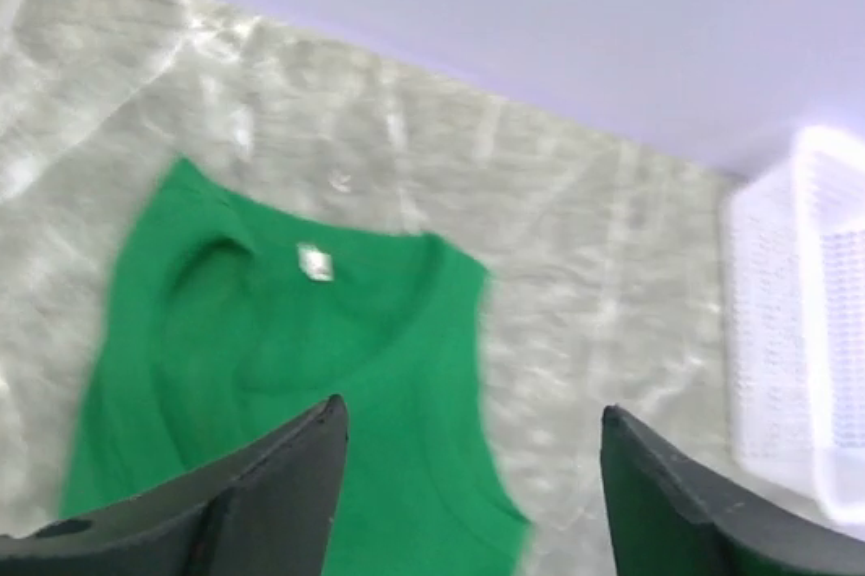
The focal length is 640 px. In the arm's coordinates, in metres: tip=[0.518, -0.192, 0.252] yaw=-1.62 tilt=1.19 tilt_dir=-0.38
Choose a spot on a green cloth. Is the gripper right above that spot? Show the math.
Green cloth: pixel (228, 338)
Spot straight below the gripper: (210, 436)
Offset right in the image ≈ 0.004 m
Offset up in the image ≈ 0.050 m
Image right, in the arm's axes = (cos(yaw), sin(yaw)) = (cos(-1.62), sin(-1.62)) = (-0.049, -0.999)
Image up, in the arm's axes = (-sin(yaw), cos(yaw)) = (0.999, -0.049)
Move = offset right × image right + offset up × image up = 0.004 × (-0.049, -0.999) + 0.050 × (0.999, -0.049) = (0.050, -0.006) m
Target = tip + move = (0.518, -0.192) + (0.050, -0.006) = (0.568, -0.198) m
Distance to move = √(0.050² + (-0.006)²) = 0.050 m
Lined up (within 0.02 m)? 0.050 ≥ 0.02, so no
